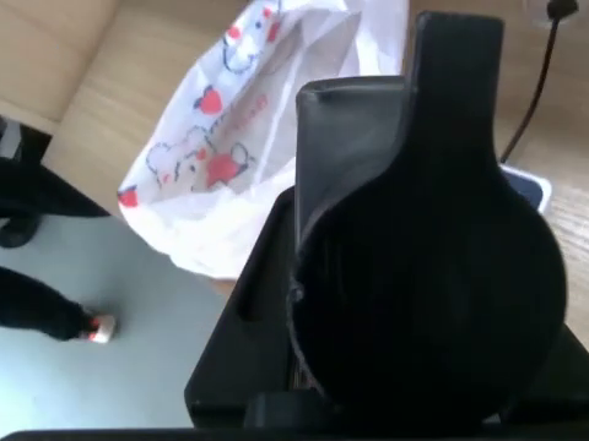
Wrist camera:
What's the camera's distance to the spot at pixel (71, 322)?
143 cm
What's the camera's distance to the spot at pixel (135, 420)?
138 cm
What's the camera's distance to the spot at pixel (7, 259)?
193 cm
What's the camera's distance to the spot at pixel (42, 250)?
183 cm
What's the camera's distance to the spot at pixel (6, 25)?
57 cm
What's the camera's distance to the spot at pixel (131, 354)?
147 cm
